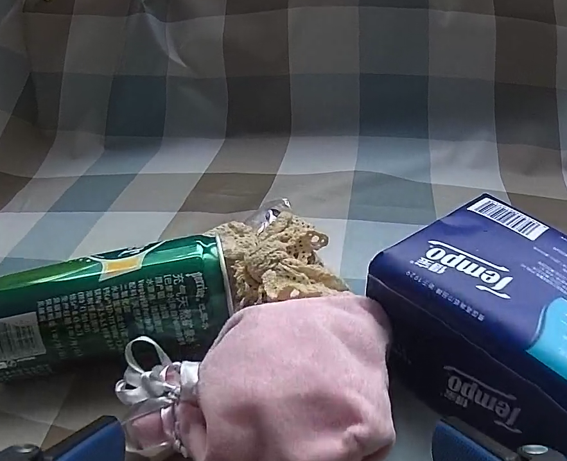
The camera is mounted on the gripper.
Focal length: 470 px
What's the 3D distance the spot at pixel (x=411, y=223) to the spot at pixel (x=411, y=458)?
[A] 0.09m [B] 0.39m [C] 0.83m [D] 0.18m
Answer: [D] 0.18m
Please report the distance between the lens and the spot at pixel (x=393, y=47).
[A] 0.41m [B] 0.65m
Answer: [A] 0.41m
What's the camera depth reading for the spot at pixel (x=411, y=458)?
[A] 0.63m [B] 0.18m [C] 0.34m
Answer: [B] 0.18m
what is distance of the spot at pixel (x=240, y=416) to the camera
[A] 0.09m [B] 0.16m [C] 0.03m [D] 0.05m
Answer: [B] 0.16m
